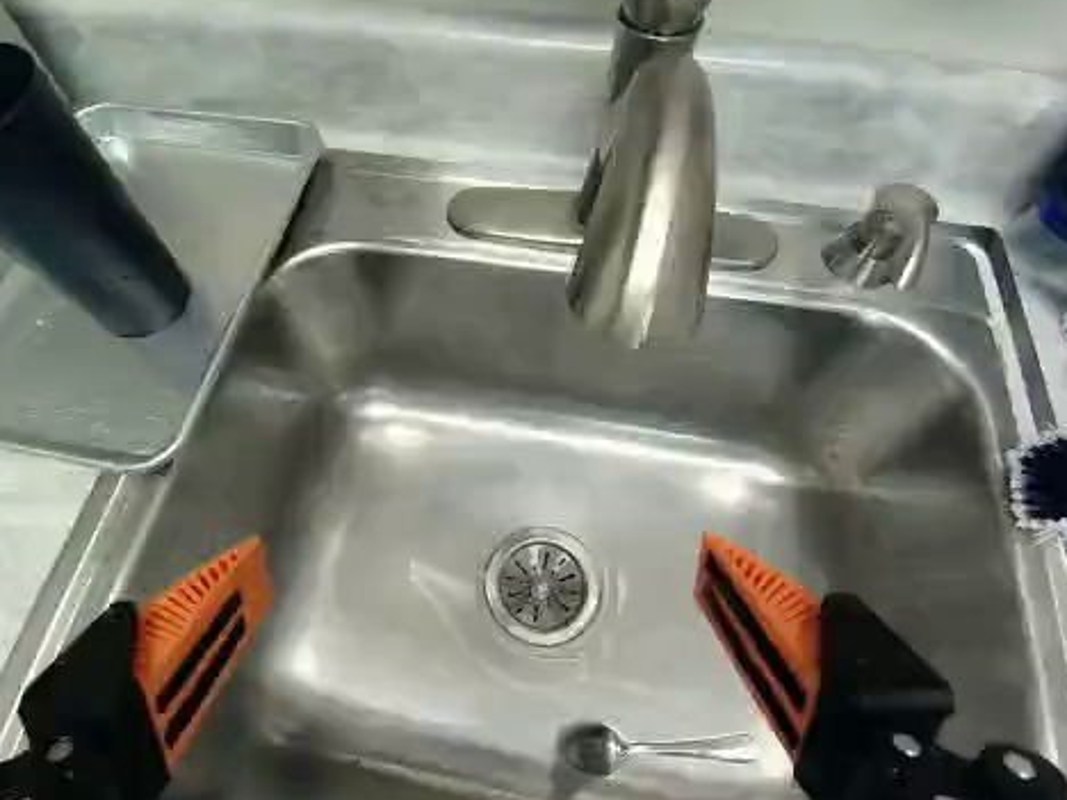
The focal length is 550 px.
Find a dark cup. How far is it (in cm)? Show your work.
Position in the image: (44, 197)
Endpoints: (2, 244), (88, 138)
Span in pixels = sqrt((88 - 2)**2 + (244 - 138)**2) = 136 px
Physical span ~ 7.8 cm
Depth = focal length * physical span / span in pixels = 550 * 7.8 / 136 = 31.5 cm
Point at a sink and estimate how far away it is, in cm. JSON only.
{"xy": [379, 566], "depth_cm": 54.4}
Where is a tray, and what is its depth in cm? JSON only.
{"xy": [44, 379], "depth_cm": 39.2}
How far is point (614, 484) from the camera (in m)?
0.572
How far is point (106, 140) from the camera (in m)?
0.494
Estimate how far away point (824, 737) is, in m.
0.114
